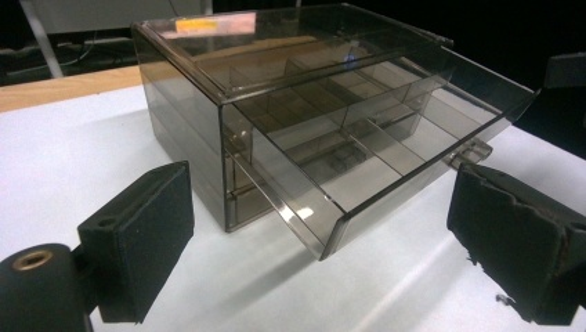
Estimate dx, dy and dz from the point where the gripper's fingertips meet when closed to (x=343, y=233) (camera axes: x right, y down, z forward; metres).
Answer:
(0.011, 0.019, 0.007)

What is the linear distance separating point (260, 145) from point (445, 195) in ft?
0.655

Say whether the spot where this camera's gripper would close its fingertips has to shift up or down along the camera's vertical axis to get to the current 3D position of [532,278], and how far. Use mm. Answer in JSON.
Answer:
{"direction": "down", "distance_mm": 17}

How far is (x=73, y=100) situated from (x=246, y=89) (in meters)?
0.253

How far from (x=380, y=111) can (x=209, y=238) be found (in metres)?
0.166

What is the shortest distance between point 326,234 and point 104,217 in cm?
8.1

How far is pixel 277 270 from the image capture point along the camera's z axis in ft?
0.644

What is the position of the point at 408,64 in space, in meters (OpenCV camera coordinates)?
(0.095, -0.085, 0.247)

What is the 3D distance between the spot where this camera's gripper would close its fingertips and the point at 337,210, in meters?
0.012

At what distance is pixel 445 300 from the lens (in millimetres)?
195

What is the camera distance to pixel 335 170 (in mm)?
255

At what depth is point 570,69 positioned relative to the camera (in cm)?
23.7

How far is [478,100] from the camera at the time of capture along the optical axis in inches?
10.20

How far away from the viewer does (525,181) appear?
0.977 ft

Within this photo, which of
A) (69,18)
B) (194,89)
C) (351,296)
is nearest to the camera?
(194,89)

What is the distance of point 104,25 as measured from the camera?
4.612ft

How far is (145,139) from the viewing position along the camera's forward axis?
278 millimetres

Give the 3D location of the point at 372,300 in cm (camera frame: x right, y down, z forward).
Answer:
(5.0, 8.5, 18.9)

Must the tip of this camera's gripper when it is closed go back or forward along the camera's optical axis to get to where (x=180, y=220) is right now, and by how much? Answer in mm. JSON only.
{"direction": "back", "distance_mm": 26}

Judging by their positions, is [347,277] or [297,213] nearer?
[297,213]

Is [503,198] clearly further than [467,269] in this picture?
No

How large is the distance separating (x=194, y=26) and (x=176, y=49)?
45 millimetres

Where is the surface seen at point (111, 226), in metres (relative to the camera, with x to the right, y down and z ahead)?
(-0.037, 0.012, 0.061)

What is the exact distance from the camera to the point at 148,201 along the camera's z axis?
71 millimetres

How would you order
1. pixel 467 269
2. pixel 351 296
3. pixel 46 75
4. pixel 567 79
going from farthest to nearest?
pixel 46 75
pixel 567 79
pixel 467 269
pixel 351 296

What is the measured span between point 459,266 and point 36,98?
1.478 ft

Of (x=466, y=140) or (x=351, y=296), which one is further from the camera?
(x=351, y=296)
